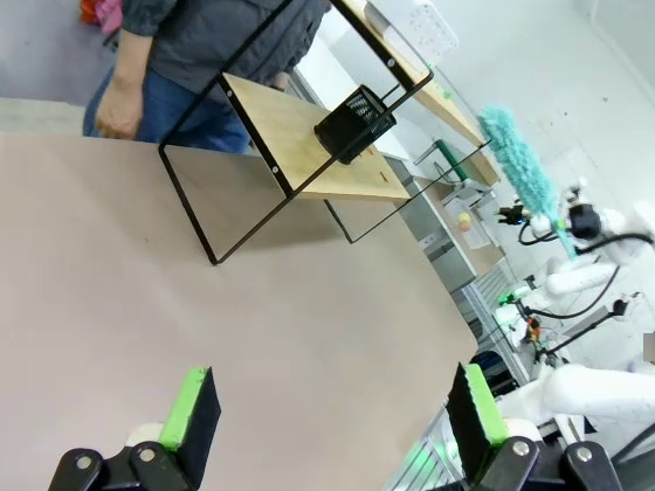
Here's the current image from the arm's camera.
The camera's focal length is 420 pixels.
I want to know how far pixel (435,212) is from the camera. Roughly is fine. 230cm
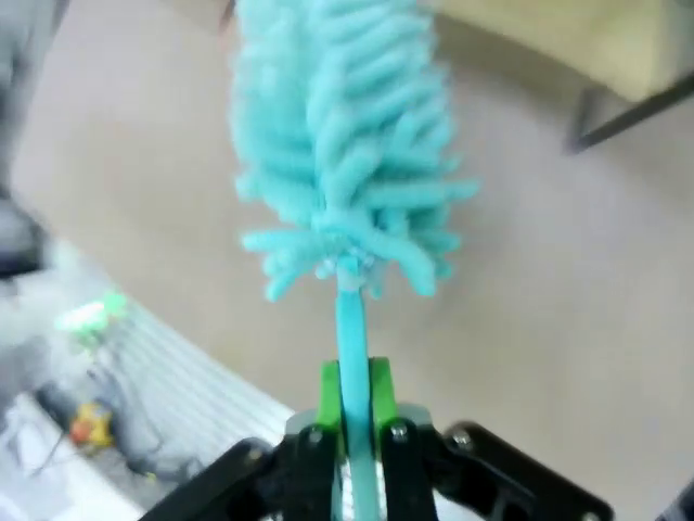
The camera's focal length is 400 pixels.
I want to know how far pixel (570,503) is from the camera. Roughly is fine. 7cm
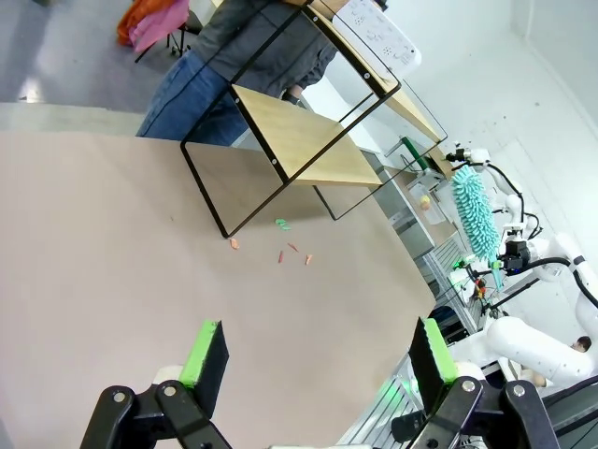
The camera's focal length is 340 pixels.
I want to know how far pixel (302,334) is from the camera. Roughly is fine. 58cm
